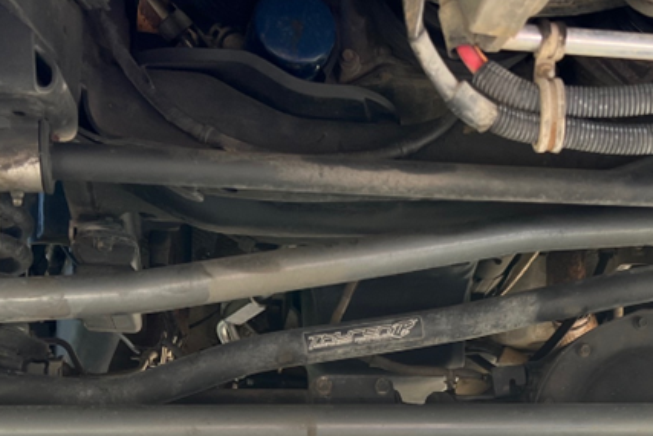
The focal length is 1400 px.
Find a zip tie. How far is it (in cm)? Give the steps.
Location: (551, 87)
Opposite edges: (551, 20), (551, 152)
Size in pixels = 152 − 20 = 132 px
Actual size ≈ 8.6 cm
Distance = focal length × actual size ÷ size in pixels = 1400 × 8.6 ÷ 132 = 91.2 cm
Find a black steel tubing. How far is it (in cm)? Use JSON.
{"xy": [202, 279], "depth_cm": 105.2}
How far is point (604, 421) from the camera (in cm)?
118.3
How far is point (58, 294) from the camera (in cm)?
102.9
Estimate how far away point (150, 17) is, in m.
1.05
